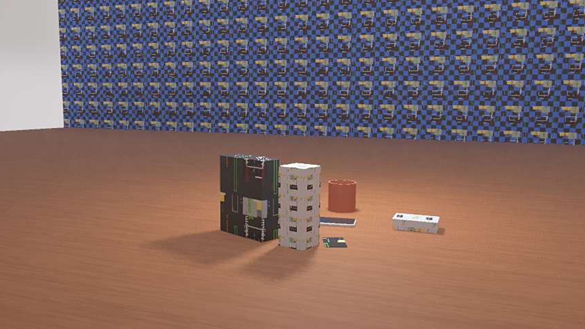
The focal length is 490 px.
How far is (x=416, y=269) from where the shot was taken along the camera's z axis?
1.029 m

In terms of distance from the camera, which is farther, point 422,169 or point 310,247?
point 422,169

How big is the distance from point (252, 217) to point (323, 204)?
497mm

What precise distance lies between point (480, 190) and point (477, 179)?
301 mm

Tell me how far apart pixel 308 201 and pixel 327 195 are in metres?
0.695

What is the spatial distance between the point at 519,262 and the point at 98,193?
1.440 metres

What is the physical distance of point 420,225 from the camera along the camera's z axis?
4.353 ft

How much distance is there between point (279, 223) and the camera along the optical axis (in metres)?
1.182

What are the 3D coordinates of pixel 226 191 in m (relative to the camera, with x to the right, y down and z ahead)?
(-0.175, 0.070, 1.289)

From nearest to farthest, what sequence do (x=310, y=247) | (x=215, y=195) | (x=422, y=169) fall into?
(x=310, y=247), (x=215, y=195), (x=422, y=169)

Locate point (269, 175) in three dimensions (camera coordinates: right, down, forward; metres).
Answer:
(-0.058, 0.027, 1.207)

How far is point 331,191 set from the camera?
5.109 ft

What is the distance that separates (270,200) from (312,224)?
0.126 meters

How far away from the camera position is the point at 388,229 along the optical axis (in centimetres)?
135.3

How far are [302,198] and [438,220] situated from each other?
1.412 ft

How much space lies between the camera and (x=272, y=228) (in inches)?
48.59

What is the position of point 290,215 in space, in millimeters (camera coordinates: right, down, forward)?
(-5, 122, 1159)

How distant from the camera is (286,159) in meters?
2.951

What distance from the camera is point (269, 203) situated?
121.7 cm

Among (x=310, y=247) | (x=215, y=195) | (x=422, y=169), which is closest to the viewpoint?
(x=310, y=247)

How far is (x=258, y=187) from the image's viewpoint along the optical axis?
1.199m

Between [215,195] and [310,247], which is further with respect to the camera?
[215,195]
